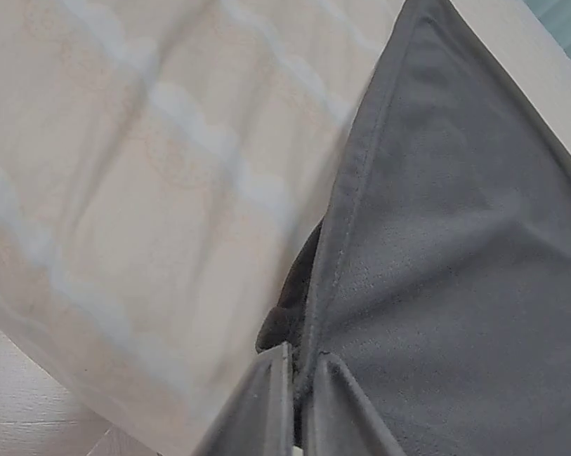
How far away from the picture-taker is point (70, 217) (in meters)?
0.111

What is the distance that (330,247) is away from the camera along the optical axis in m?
0.142

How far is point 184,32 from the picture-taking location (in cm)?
14.8

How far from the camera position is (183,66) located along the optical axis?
5.62 inches

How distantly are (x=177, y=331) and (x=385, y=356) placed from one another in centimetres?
8.3

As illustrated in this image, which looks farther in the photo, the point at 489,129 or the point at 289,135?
the point at 489,129

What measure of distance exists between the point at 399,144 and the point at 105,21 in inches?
6.39

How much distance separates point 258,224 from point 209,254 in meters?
0.023

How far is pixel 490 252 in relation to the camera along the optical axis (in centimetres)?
20.8

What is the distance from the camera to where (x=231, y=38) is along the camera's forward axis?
0.533ft

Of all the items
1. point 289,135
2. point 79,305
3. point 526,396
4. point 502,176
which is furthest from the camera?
point 502,176

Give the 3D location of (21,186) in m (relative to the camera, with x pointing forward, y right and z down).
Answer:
(0.107, -0.089, -0.011)

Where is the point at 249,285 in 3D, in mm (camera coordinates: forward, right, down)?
(132, -13, 21)

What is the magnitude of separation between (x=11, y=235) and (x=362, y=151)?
15.3 cm

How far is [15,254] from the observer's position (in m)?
0.109

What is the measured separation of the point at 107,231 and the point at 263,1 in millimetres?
157

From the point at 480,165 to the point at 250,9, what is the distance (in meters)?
0.187

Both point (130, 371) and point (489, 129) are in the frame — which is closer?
point (130, 371)

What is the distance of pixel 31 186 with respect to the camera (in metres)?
0.107

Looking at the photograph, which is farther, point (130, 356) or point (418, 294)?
point (418, 294)

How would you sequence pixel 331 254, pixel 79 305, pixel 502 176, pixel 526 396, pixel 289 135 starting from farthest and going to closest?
pixel 502 176 → pixel 526 396 → pixel 289 135 → pixel 331 254 → pixel 79 305

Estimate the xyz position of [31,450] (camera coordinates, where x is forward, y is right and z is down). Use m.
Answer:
(0.368, -0.308, 0.285)

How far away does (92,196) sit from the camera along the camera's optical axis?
114 mm
